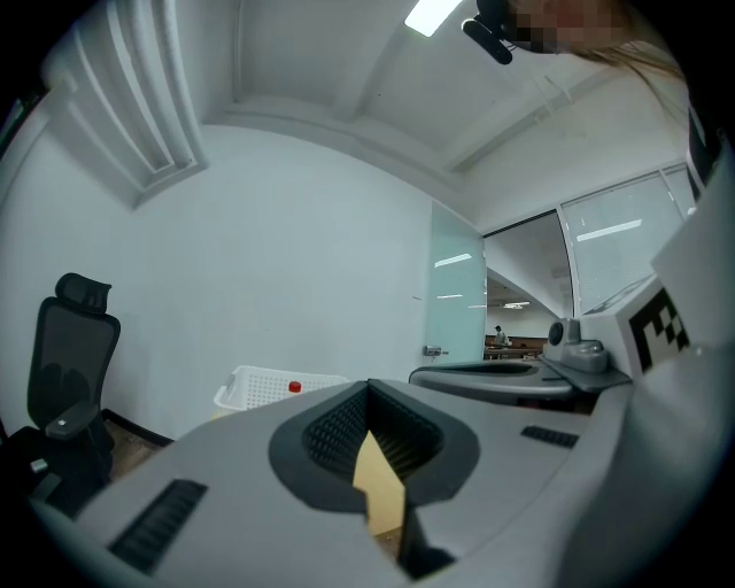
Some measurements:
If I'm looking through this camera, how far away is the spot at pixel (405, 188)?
1.56 metres.
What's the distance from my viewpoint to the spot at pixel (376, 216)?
1.36 metres or so.
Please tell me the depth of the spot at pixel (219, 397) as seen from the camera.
Roughly 0.26 metres from the viewpoint.
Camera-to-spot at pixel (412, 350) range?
Approximately 1.38 metres.
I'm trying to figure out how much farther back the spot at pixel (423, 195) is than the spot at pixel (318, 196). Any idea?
My estimate is 0.49 metres.
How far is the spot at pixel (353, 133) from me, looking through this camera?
About 1.54 metres from the camera.
